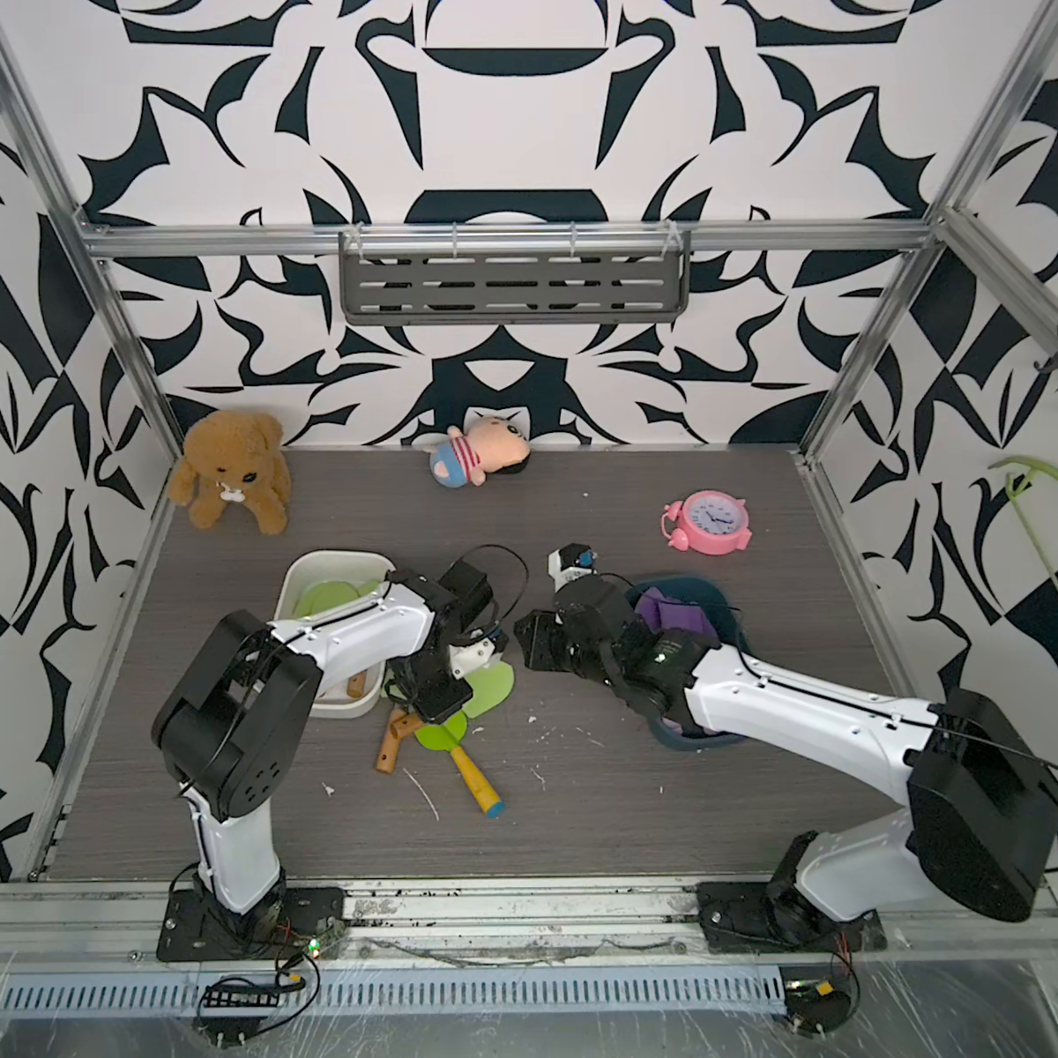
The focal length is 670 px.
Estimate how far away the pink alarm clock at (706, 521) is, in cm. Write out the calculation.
True size ≈ 11.3 cm
Edges: (706, 487), (706, 555)
Size in pixels = 555 - 487 = 68 px
Distance from the camera = focal length * true size / size in pixels = 670 * 11.3 / 68 = 111.3 cm
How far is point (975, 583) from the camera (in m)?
0.887
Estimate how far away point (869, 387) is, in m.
1.118
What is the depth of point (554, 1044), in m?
0.689
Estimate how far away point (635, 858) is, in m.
0.807
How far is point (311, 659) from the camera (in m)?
0.513
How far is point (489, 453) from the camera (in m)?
1.131
